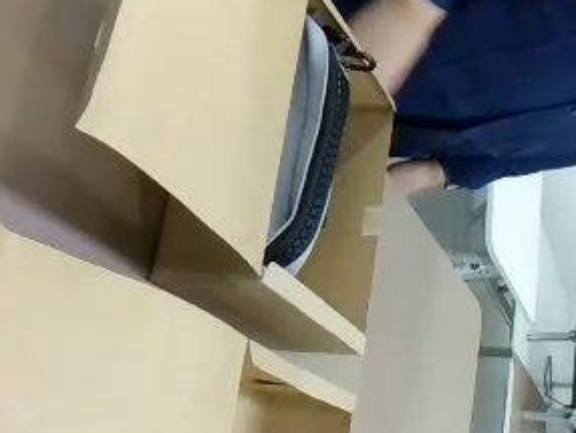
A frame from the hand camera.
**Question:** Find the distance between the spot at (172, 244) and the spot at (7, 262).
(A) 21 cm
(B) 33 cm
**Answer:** A

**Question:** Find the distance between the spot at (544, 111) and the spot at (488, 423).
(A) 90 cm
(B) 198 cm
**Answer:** B

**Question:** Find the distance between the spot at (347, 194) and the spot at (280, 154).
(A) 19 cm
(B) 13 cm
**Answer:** A

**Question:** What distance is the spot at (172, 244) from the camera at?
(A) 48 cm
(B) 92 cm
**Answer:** A

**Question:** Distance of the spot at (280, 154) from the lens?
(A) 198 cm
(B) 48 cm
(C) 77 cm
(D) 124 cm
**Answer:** B

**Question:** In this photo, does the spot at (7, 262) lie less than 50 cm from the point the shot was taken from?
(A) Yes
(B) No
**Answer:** A

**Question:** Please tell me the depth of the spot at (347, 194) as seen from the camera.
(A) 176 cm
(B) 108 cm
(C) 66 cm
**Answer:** C

